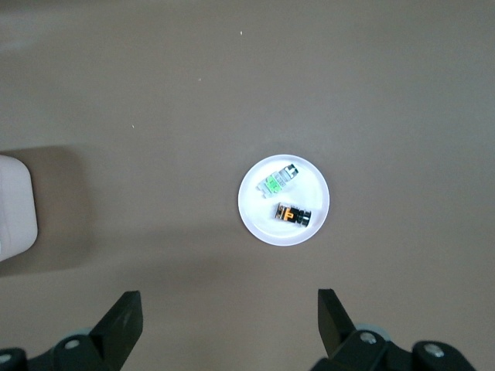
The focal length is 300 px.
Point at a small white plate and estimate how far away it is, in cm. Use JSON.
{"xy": [259, 212], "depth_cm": 61.7}
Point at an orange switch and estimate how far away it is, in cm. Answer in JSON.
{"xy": [291, 214], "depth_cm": 58.3}
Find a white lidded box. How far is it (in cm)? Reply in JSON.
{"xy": [15, 205], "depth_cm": 54.4}
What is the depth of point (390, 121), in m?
0.615
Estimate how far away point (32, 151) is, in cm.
61.2
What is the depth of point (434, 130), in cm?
61.6
